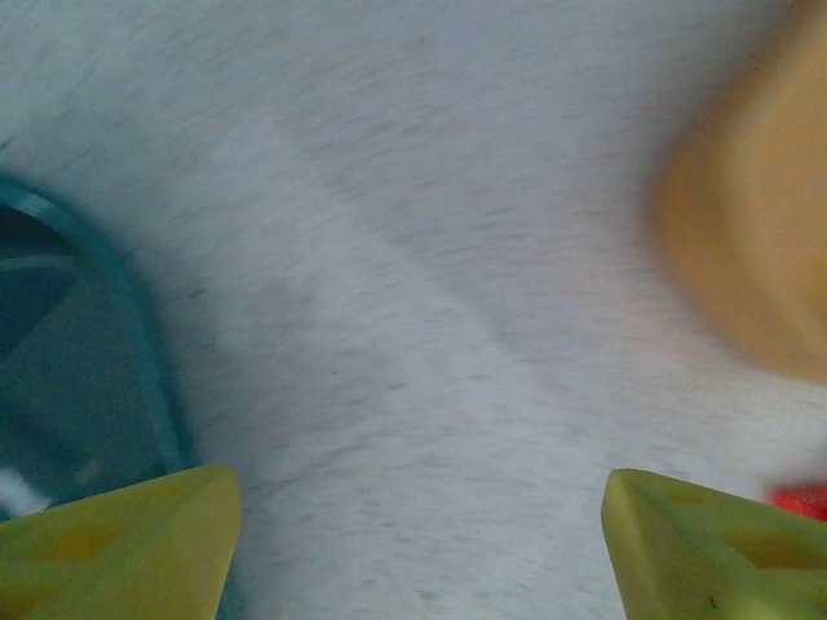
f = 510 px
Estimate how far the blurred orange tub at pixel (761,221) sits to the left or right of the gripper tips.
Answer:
18.1 cm to the right.
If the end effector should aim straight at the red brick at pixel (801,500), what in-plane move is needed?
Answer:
19.8 cm to the right, 13.3 cm down.
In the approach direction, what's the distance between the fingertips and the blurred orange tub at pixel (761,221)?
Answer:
19.4 cm.
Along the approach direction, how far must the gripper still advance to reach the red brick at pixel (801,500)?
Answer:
12.2 cm.
